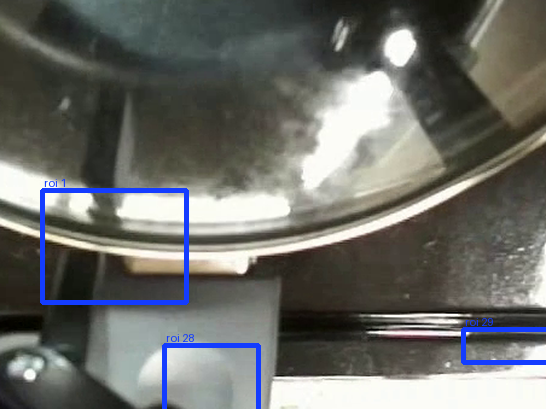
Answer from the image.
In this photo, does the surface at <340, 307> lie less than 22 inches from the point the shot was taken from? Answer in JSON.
{"result": true}

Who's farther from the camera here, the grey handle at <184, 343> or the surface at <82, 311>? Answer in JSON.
{"result": "grey handle at <184, 343>"}

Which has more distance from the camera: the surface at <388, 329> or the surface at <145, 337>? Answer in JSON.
{"result": "surface at <388, 329>"}

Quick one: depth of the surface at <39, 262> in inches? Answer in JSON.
{"result_in": 10.8}

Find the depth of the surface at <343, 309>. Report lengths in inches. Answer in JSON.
{"result_in": 11.4}

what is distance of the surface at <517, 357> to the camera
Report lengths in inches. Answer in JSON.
{"result_in": 11.7}

